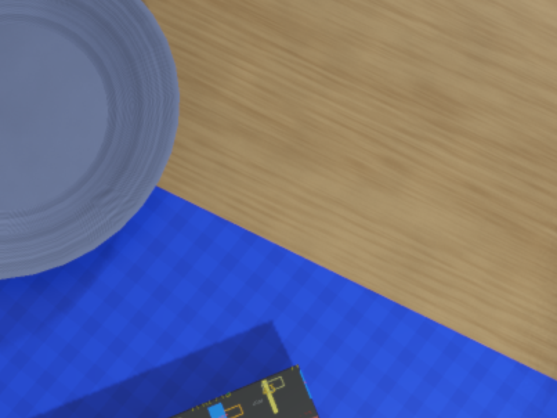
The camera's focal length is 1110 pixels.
is the camera less than 29 cm away from pixel x=107, y=202
(Y/N)
N
Work out how far pixel x=101, y=93 is from the camera's viewpoint.
About 63.9 cm
distance camera pixel x=463, y=361
About 61.1 cm
Is distance camera to pixel x=177, y=82 smaller than 30 cm? (Y/N)
N
what depth is pixel x=125, y=337 at
About 61.2 cm
